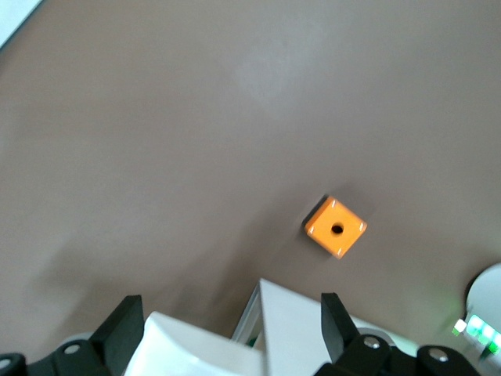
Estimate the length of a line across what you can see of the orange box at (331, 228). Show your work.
True span ≈ 7.5 cm
Opposite edges: (320, 243), (347, 209)
Span in pixels = √((347 - 320)² + (243 - 209)²) = 43 px
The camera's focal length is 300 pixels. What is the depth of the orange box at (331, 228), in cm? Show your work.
Distance = focal length · true span / span in pixels = 300 · 7.5 / 43 = 52.3 cm
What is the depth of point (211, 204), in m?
0.577
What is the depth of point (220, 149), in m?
0.562
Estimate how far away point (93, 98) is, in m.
0.548
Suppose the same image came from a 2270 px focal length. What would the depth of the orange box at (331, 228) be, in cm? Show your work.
Distance = focal length · true span / span in pixels = 2270 · 7.5 / 43 = 395.9 cm
